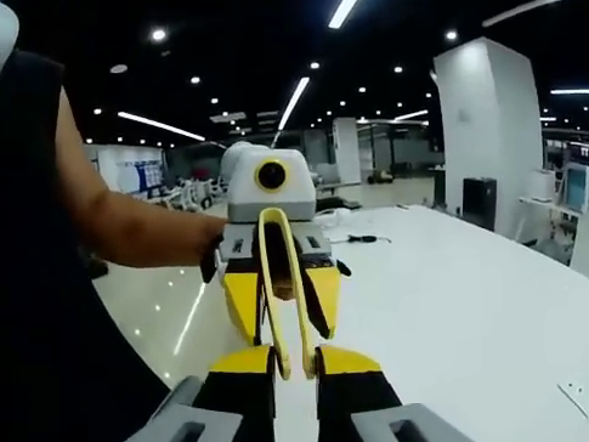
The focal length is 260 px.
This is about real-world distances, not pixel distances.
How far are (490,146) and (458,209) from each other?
94.5cm

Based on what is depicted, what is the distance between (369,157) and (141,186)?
18.457ft

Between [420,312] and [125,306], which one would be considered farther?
[125,306]

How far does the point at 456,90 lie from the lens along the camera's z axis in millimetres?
2335

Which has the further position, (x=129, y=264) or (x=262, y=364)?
(x=129, y=264)

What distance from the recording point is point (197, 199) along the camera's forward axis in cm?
617.7

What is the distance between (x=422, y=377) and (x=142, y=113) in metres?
5.844

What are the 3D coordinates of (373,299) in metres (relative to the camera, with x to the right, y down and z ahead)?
(0.232, 0.229, 0.704)

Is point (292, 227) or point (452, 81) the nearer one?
point (292, 227)

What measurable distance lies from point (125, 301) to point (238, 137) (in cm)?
451.8

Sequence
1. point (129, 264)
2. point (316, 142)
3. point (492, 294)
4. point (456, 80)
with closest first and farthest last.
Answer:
1. point (129, 264)
2. point (492, 294)
3. point (456, 80)
4. point (316, 142)

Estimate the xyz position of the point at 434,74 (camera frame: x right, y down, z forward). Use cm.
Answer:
(211.8, -228.0, 303.3)

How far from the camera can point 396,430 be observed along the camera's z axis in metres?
0.048

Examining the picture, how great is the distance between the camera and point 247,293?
0.141 m

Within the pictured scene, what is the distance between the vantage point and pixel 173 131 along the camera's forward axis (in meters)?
5.341

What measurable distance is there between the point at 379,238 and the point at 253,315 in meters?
1.168

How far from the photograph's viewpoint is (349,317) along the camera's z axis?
63.4 cm

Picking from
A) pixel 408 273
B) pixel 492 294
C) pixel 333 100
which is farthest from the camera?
pixel 333 100

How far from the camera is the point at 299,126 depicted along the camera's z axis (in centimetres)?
592.7

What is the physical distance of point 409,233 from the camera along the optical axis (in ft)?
4.007

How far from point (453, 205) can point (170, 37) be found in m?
4.046

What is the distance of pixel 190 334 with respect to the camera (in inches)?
79.92

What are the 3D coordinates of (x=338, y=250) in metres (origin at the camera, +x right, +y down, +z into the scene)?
(0.194, 0.132, 1.123)
